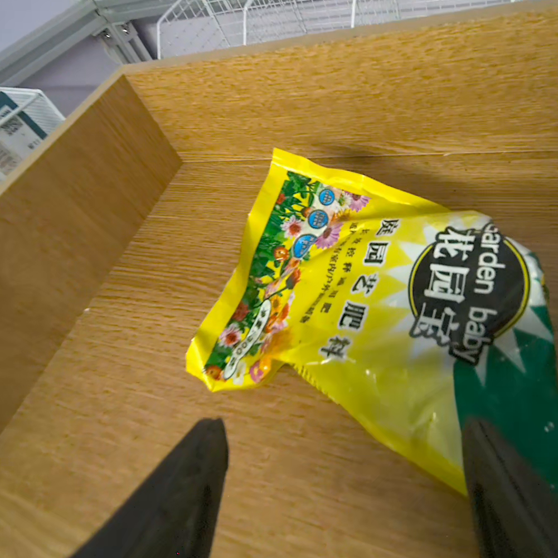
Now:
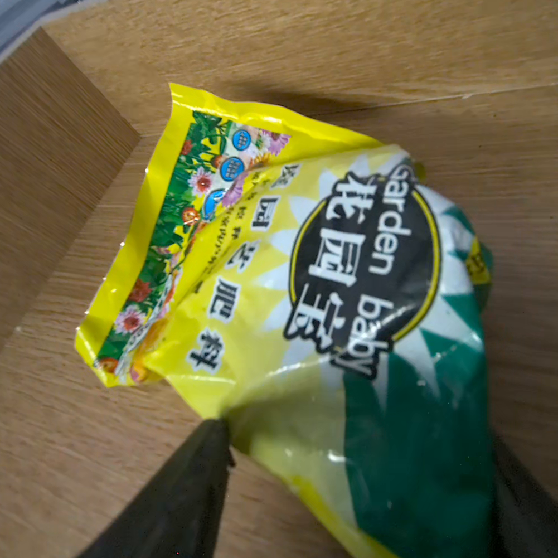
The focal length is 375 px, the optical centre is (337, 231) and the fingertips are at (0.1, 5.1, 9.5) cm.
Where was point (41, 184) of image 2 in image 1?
[112, 195]
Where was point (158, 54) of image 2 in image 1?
[216, 103]
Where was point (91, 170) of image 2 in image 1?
[146, 186]
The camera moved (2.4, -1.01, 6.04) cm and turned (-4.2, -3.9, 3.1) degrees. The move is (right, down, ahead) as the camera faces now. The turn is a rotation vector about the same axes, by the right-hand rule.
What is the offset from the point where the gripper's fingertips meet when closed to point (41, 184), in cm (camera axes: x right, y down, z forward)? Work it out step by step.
In image 1: (112, 195)
Lens distortion: small
With the camera's turn undone = (112, 195) rotated by (4.2, 3.9, -3.1) degrees = (141, 180)
Parallax in x = 141 - 41 = 100 px
Pixels from centre = 141 - 337 = -196 px
Depth = (focal length * move right - pixels from centre * move ahead) / parallax = (375 * 2.4 - (-196) * 6.04) / 100 = (900 - (-1183.84)) / 100 = 2083.84 / 100 = 20.8 cm
Right of the camera ~ -16.4 cm
Down from the camera ~ -2.4 cm
Offset = (right, down, depth) - fingertips = (-16.4, -2.4, 20.8) - (0.1, 5.1, 9.5) = (-16.5, -7.5, 11.3) cm
Would the fingertips close on that exact spot? no
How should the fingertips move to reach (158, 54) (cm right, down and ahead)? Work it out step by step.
In image 1: (216, 103)
Lens distortion: small
With the camera's turn undone = (216, 103) rotated by (4.2, 3.9, -3.1) degrees = (233, 81)
Parallax in x = 233 - 158 = 75 px
Pixels from centre = 233 - 337 = -104 px
Depth = (focal length * move right - pixels from centre * move ahead) / parallax = (375 * 2.4 - (-104) * 6.04) / 75 = (900 - (-628.16)) / 75 = 1528.16 / 75 = 20.4 cm
Right of the camera ~ -9.8 cm
Down from the camera ~ -8.9 cm
Offset = (right, down, depth) - fingertips = (-9.8, -8.9, 20.4) - (0.1, 5.1, 9.5) = (-9.9, -14.0, 10.9) cm
Would the fingertips close on that exact spot? no
